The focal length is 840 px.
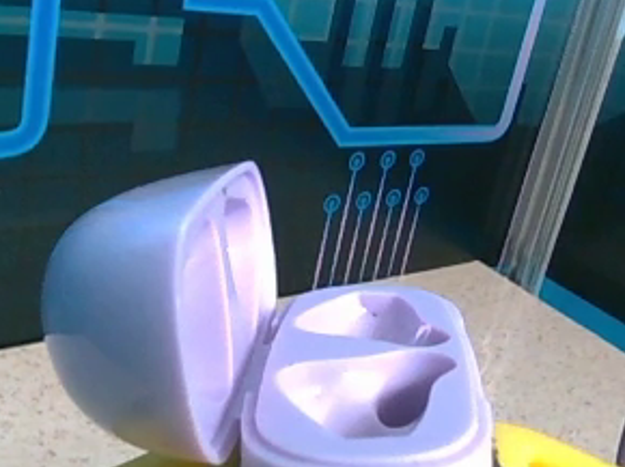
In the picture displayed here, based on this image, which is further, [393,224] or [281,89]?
[393,224]

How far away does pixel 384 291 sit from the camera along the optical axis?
0.306ft

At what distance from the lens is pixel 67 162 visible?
57.2 cm

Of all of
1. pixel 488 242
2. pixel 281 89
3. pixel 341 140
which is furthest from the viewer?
pixel 488 242

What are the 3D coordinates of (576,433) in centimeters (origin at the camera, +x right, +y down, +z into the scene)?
(20.2, 15.2, 64.2)

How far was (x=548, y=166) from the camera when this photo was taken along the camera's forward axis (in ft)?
2.871

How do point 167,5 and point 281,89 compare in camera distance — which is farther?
point 281,89

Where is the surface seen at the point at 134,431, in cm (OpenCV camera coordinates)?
(-1.3, 1.5, 6.6)

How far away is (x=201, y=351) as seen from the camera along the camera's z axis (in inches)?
2.64

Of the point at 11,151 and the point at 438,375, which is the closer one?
the point at 438,375

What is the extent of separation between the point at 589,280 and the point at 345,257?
0.934 ft

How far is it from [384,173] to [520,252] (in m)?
0.236

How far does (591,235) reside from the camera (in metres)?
0.873

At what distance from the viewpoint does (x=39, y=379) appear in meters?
0.576

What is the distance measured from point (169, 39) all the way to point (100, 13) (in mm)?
54

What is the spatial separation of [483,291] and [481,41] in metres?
0.247

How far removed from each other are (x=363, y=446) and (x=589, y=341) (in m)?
0.770

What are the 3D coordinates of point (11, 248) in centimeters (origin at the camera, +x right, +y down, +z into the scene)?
(-20.1, 0.9, 57.5)

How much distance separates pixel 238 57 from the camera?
615mm

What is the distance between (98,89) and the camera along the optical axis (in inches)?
22.07

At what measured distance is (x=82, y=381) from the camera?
0.215 ft

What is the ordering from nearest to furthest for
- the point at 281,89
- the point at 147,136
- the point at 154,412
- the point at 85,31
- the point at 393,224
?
1. the point at 154,412
2. the point at 85,31
3. the point at 147,136
4. the point at 281,89
5. the point at 393,224

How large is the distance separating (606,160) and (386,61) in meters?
0.290
